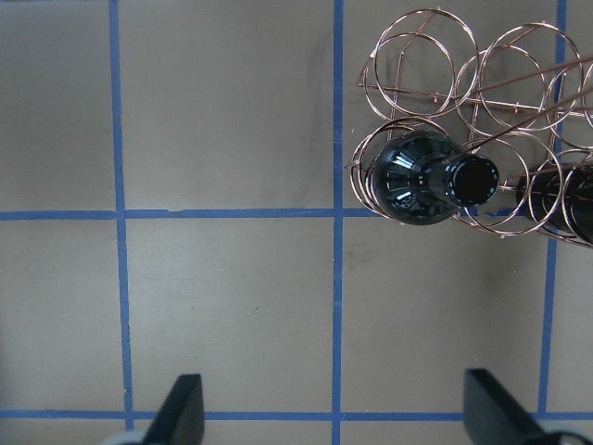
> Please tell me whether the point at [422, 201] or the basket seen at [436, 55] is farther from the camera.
The basket seen at [436, 55]
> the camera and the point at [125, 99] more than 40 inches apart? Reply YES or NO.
NO
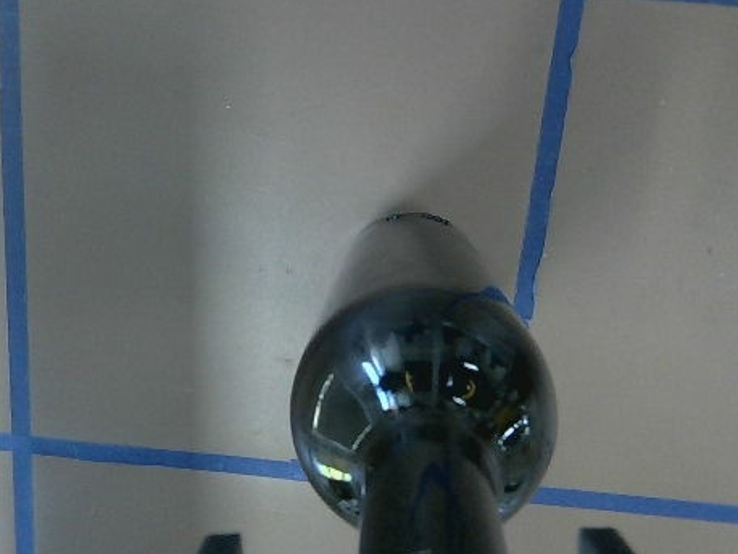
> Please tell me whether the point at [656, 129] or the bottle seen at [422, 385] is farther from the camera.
The point at [656, 129]
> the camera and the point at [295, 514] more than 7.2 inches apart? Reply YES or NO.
YES
